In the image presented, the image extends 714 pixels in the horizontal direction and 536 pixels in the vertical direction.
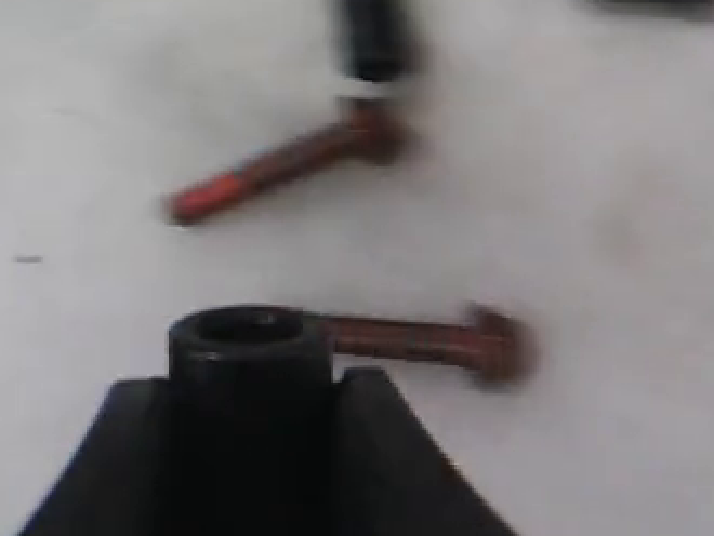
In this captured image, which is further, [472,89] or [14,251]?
[14,251]

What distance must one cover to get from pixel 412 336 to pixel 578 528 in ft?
0.188

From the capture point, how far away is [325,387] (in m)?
0.111

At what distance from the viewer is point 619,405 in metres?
0.265

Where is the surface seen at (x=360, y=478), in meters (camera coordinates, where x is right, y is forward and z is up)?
(0.000, 0.102, -0.019)

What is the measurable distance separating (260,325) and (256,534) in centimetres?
2.1

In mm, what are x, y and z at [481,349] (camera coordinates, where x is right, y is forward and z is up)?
(30, 269, -19)

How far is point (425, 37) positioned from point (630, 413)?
113 mm

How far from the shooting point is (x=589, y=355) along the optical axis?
27.0 centimetres

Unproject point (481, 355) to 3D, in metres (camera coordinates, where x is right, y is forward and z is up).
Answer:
(0.030, 0.269, -0.021)

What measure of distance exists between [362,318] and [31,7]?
0.174 m

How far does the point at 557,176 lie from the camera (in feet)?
0.917

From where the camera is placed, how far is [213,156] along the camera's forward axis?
32.2 centimetres

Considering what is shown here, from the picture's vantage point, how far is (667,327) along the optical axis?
264mm

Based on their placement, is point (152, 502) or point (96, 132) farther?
point (96, 132)

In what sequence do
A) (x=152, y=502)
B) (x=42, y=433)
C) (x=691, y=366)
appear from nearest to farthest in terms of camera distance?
(x=152, y=502)
(x=691, y=366)
(x=42, y=433)

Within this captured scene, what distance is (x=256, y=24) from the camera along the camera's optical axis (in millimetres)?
324

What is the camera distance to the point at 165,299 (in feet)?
1.050

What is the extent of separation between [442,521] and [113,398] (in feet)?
0.126

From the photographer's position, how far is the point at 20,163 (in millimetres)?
353

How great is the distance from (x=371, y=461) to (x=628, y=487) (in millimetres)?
174

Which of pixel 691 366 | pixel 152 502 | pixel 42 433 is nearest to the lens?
pixel 152 502
